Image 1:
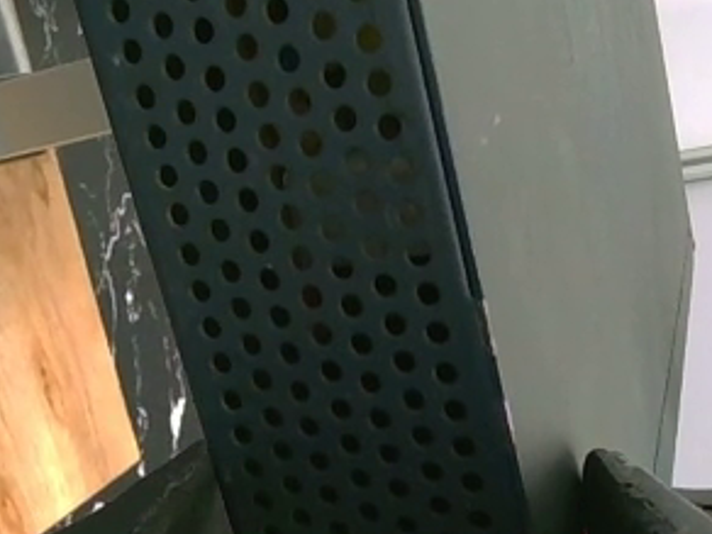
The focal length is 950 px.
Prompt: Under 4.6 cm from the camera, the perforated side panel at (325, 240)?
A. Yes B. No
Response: B

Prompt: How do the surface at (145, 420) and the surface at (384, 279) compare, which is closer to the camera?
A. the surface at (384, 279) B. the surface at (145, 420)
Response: A

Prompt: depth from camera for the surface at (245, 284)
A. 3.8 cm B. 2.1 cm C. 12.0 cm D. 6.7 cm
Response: C

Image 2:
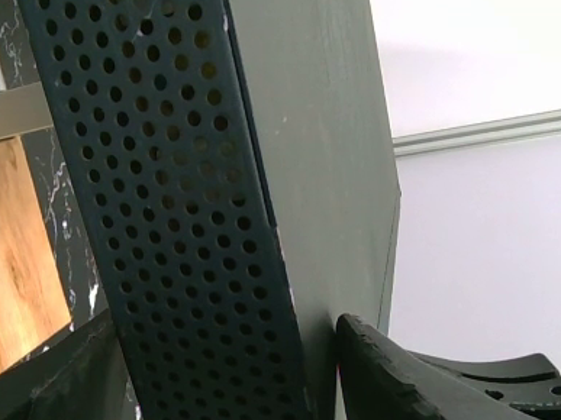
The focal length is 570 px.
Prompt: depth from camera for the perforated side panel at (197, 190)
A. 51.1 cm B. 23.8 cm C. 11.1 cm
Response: C

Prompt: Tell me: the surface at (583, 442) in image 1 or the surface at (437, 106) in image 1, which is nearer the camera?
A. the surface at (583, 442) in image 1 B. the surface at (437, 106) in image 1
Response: B

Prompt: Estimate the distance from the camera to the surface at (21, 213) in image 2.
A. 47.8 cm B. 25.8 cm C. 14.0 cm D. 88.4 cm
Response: A

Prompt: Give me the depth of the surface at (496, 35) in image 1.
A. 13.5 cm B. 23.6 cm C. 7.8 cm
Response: A

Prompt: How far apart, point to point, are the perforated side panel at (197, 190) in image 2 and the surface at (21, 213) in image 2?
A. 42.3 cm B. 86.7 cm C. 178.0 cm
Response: A

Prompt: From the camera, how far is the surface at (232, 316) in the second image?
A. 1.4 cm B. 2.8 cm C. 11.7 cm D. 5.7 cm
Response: C

